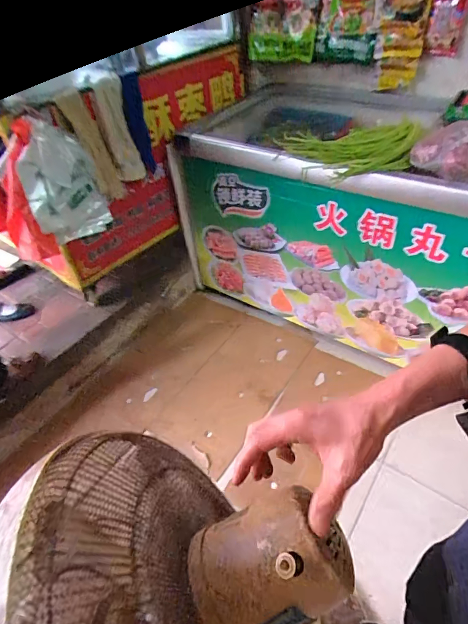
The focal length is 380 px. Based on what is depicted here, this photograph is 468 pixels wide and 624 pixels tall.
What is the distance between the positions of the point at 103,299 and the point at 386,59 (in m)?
1.443

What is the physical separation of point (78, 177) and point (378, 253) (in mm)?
1019

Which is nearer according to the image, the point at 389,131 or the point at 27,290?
the point at 389,131

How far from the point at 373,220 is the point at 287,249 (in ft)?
1.223

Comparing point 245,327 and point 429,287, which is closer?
point 429,287

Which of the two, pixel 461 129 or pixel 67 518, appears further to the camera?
pixel 461 129

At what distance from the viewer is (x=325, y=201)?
1272 millimetres

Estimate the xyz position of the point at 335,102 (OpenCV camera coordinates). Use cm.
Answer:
(41.8, -86.5, 159.1)

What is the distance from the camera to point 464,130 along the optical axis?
40.13 inches

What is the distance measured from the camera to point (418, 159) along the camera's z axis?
1077 millimetres

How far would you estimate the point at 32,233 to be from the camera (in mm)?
1192

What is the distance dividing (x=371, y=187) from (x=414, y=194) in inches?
4.82

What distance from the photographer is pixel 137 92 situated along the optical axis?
138.8 centimetres

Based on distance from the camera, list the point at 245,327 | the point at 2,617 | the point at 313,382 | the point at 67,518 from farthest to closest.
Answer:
1. the point at 245,327
2. the point at 313,382
3. the point at 67,518
4. the point at 2,617

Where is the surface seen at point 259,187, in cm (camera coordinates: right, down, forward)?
(9.4, -45.7, 141.4)

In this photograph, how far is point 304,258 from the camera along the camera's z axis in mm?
1478

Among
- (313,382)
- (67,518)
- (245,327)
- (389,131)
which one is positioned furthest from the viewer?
(245,327)

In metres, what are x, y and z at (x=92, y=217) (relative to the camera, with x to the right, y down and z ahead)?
(-0.513, -0.342, 1.395)

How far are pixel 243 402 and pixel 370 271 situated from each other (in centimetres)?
70.0

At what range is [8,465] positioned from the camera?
134.8cm

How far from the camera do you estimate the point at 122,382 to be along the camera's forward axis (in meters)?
1.589

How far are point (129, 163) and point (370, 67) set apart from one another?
0.969m

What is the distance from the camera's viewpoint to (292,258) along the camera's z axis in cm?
150.9
